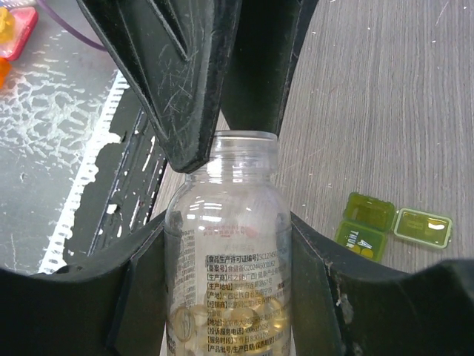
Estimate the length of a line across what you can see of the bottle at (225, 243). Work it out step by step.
Actual span ≈ 4.6 cm
Edges: (165, 243), (290, 243)
Span in pixels = 290 - 165 = 125 px
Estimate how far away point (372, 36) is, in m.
0.350
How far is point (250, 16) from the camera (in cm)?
12.3
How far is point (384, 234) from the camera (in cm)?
25.3
